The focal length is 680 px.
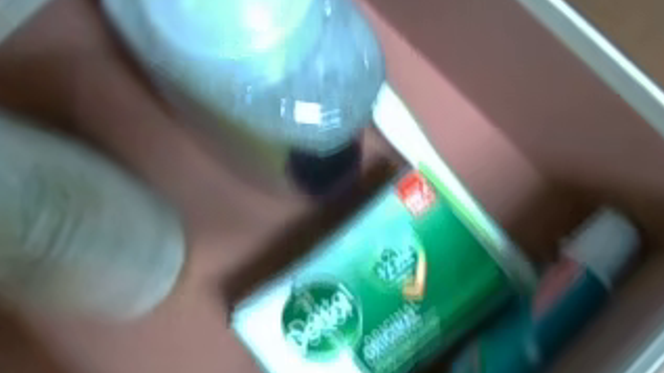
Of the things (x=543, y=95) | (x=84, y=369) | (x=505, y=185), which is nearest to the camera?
(x=543, y=95)

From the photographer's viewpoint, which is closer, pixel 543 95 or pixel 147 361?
pixel 543 95

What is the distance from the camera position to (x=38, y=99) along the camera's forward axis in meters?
0.238

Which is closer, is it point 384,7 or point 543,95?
point 543,95

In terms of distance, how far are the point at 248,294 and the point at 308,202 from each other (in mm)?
43

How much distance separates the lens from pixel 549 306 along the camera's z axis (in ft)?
0.765

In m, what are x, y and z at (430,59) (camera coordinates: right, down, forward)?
(0.038, -0.050, 0.278)

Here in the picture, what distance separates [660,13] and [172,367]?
0.792ft

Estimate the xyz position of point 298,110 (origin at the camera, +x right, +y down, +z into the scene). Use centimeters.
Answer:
(-0.9, -1.9, 17.3)

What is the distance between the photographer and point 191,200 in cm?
26.7

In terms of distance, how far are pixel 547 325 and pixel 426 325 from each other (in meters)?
0.040

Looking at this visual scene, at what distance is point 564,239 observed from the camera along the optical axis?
26.7 cm

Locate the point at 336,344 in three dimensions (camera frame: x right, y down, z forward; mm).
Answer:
(1, 54, 229)

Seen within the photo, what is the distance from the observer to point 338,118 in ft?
0.582

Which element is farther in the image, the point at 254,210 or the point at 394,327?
the point at 254,210

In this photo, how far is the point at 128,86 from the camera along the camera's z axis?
0.897 ft

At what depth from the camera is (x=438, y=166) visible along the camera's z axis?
0.258 metres

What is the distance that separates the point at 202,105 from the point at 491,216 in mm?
132

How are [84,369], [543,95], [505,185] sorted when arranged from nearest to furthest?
[543,95]
[84,369]
[505,185]

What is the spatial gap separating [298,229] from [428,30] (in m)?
0.089

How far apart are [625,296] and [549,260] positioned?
0.045 metres

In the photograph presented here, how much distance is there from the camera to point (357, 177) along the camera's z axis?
0.266m

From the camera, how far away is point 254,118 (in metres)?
0.172
